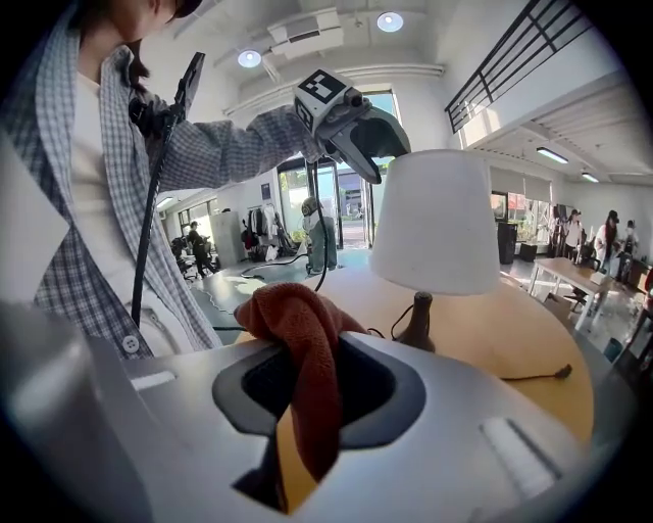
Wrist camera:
What's the z-distance of the point at (274, 144) from the camera? Round it. Say it as you would aloud.
twenty-five centimetres
Guess how far the point at (203, 242) is from the lens. Round it. Say it as you would aloud.
three hundred sixty-five centimetres
in the picture how much farther away the point at (254, 278) is than the point at (344, 116)
Round it. Say it as you would aloud.
two hundred sixty-five centimetres
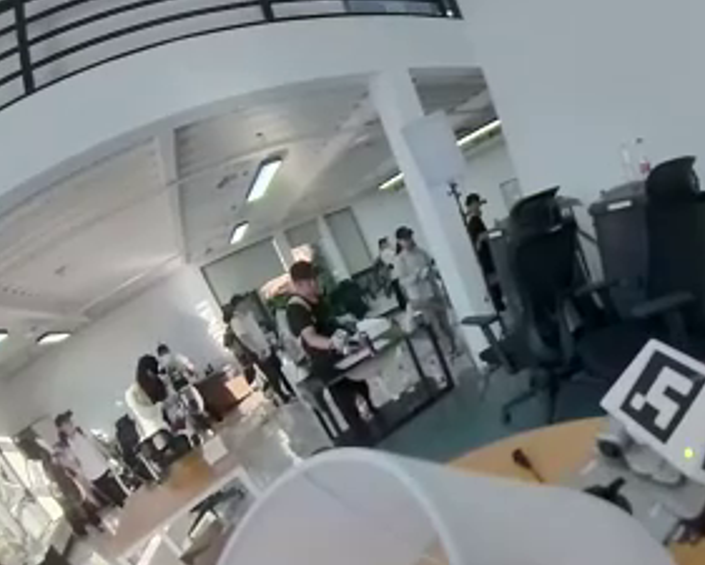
What's the z-distance of the point at (636, 71) from the camera? Round it. Say it as you would aloud.
one hundred seventy-four centimetres
Guess how far the point at (435, 43) is from the lens. Round it. Say it as you would aloud.
two hundred seventy-seven centimetres
in the picture how much farther away the point at (319, 126) is than the point at (487, 269)
Round it. Say it as you would aloud.
one hundred five centimetres
